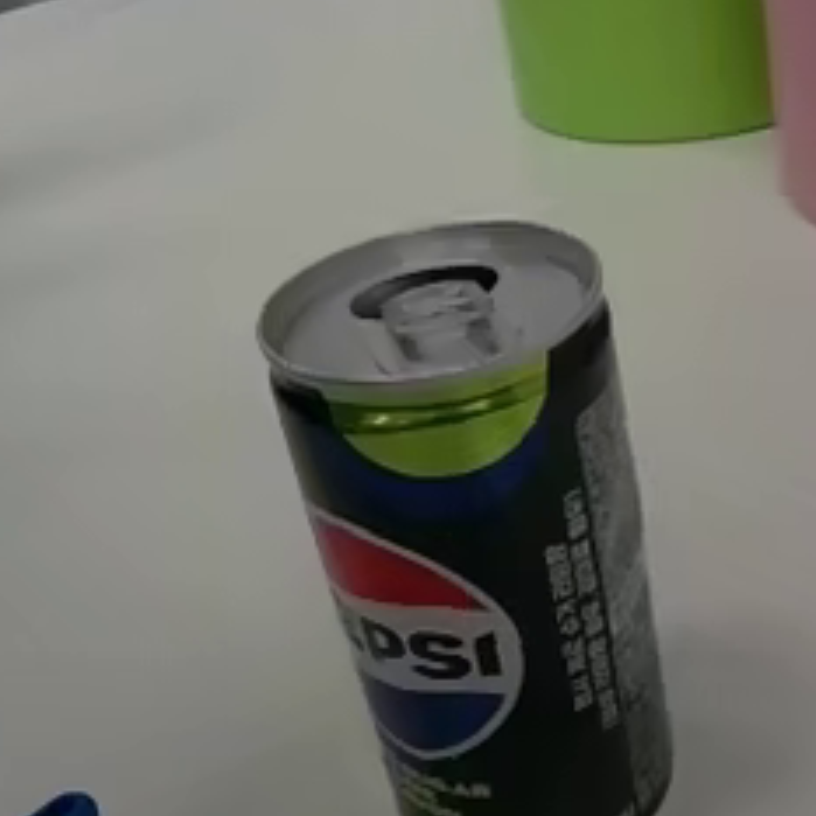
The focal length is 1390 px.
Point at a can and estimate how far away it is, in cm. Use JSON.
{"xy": [464, 471], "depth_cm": 19.4}
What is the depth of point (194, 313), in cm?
46.1
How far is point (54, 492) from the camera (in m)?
0.38
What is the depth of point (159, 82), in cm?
71.1
